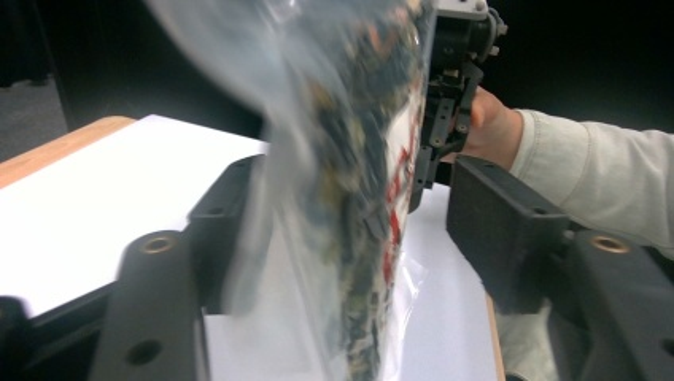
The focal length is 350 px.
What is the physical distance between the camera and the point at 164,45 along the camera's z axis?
3.657ft

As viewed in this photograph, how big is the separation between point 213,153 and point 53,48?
1.071 meters

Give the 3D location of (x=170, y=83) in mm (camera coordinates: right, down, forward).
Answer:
(-570, -369, 1178)

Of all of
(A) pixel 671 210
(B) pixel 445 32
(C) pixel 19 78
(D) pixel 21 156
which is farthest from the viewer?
(C) pixel 19 78

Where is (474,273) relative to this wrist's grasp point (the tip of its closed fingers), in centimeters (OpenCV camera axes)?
(13.5, 8.6, 25.2)

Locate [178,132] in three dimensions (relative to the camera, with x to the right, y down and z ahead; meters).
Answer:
(-0.238, -0.088, 0.518)

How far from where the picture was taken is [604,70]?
0.719 m

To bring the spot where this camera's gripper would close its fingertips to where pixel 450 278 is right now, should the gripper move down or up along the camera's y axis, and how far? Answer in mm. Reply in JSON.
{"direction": "down", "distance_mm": 88}

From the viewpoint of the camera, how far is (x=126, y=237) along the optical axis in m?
0.332

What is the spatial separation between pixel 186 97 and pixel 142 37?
226mm

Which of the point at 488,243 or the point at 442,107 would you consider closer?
the point at 488,243

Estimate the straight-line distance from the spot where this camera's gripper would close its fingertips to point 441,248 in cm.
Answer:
30.4

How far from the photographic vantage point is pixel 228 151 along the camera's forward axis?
49.2 centimetres

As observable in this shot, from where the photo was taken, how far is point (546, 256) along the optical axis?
0.251 ft

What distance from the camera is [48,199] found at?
35.9cm

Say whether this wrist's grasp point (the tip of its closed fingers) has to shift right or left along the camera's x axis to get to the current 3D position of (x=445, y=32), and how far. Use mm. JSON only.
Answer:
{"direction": "right", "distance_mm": 63}

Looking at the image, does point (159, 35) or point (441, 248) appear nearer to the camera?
point (441, 248)

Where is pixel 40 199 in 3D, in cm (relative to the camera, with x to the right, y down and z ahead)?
(-31.0, 0.9, 35.7)

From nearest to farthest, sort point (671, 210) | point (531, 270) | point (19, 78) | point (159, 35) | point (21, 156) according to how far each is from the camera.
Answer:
1. point (531, 270)
2. point (671, 210)
3. point (21, 156)
4. point (159, 35)
5. point (19, 78)

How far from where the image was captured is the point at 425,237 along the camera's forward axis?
1.316 ft

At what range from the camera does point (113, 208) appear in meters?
0.363

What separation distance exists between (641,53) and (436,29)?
28.73 inches

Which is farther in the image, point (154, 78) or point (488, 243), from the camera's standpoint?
point (154, 78)

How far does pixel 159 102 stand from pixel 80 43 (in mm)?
304

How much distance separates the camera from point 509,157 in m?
0.371

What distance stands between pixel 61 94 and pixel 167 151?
1.075 metres

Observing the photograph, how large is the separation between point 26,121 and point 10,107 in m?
0.216
